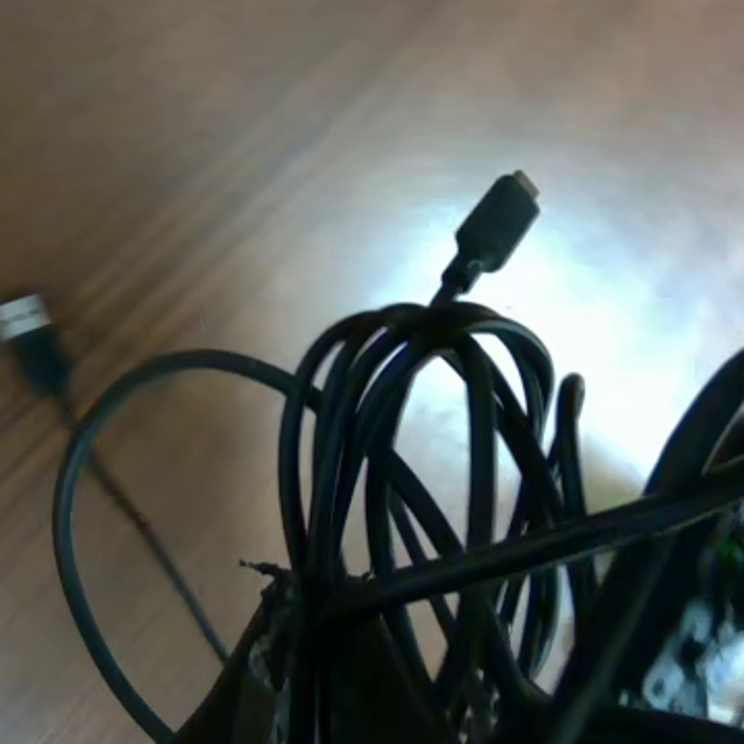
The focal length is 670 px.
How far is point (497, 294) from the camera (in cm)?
31.8
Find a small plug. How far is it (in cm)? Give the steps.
Location: (21, 319)
Edges: (10, 301), (58, 397)
Span in pixels = √((58 − 10)² + (397 − 301)²) = 107 px
Real span ≈ 3.5 cm
Distance = focal length × real span / span in pixels = 670 × 3.5 / 107 = 21.9 cm
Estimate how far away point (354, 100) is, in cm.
27.0
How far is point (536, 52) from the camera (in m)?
0.31
